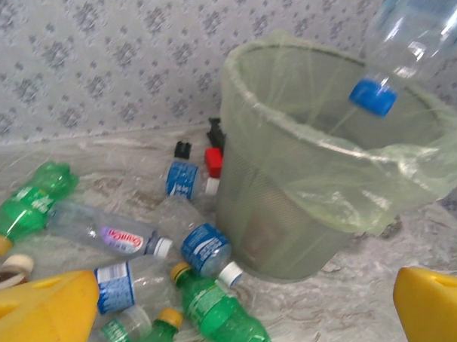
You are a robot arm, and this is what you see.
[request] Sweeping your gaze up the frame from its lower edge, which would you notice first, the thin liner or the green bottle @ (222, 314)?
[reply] the green bottle
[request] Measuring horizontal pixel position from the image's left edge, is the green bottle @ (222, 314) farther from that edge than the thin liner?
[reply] no
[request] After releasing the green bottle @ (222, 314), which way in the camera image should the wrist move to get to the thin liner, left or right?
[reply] right
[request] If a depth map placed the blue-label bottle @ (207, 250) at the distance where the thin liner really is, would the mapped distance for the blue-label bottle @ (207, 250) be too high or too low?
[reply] too low
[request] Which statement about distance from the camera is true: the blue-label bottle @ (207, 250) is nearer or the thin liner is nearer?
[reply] the thin liner is nearer
